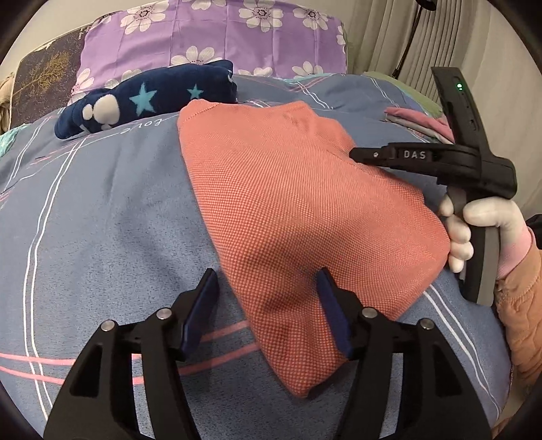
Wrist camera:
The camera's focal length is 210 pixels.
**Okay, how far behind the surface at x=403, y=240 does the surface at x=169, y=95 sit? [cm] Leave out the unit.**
12.9

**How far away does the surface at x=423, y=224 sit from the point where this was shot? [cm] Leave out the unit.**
15.1

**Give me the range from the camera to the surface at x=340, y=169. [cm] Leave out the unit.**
17.4

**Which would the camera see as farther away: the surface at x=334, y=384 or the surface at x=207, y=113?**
surface at x=207, y=113

